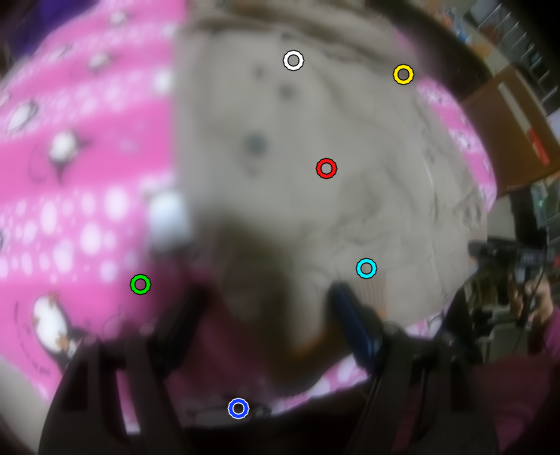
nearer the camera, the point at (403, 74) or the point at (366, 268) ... The point at (366, 268)
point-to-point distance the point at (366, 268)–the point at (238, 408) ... 12.1cm
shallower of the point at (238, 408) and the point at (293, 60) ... The point at (238, 408)
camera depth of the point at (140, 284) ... 10.3cm
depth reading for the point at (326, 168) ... 14.5cm
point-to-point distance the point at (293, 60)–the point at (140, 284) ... 25.2cm
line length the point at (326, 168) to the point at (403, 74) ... 33.4cm
